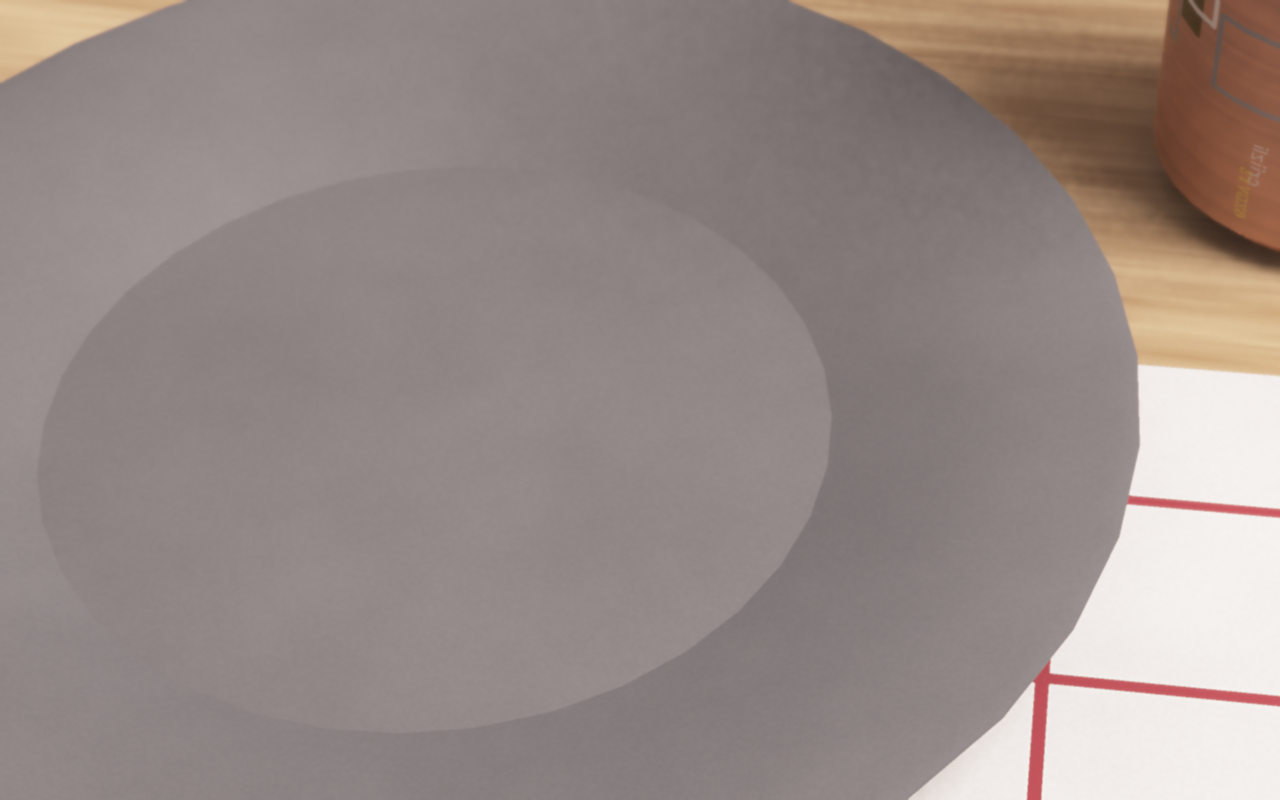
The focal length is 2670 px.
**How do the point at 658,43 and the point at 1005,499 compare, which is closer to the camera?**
The point at 1005,499.

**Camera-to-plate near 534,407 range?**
430 mm.

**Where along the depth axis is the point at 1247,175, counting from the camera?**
443 mm.

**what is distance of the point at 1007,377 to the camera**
419 mm.

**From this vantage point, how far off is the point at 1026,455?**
405 mm.

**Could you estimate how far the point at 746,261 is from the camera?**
453 mm.

